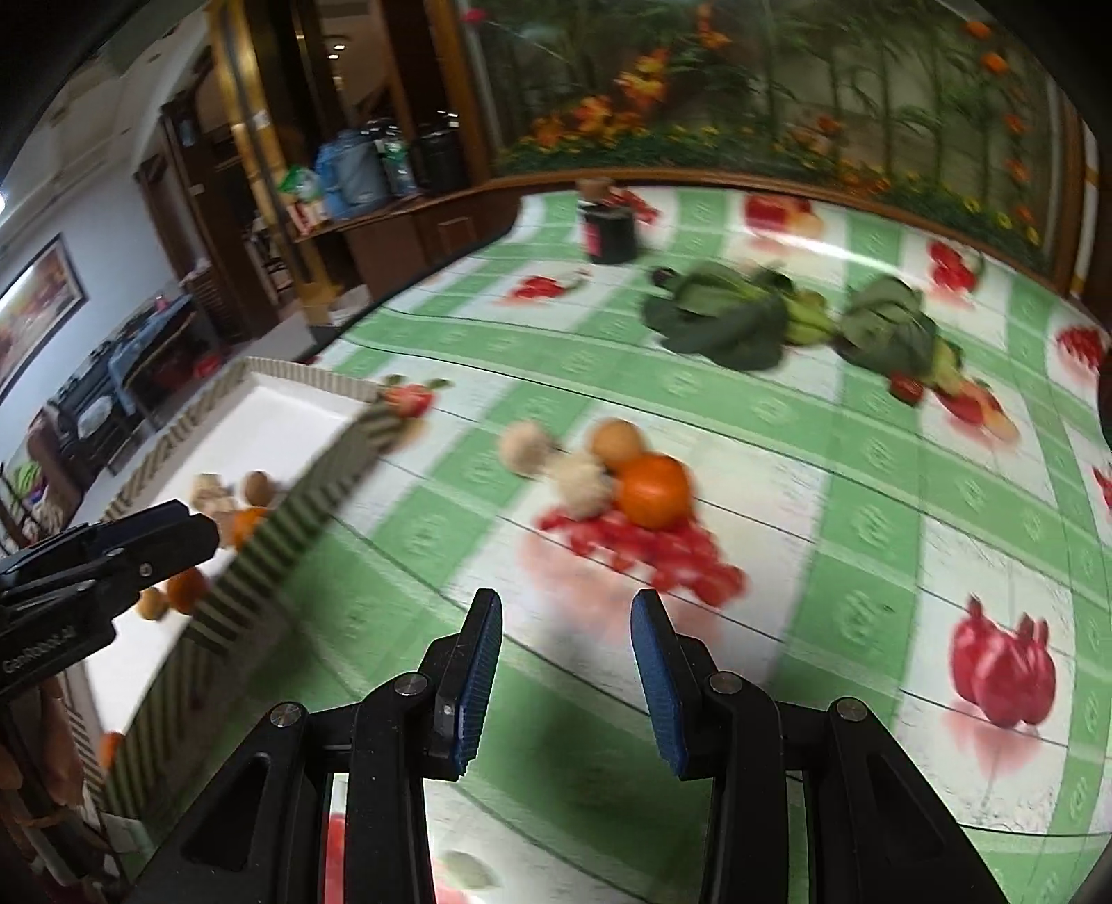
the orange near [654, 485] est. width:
3.1 cm
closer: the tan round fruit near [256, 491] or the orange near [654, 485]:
The orange
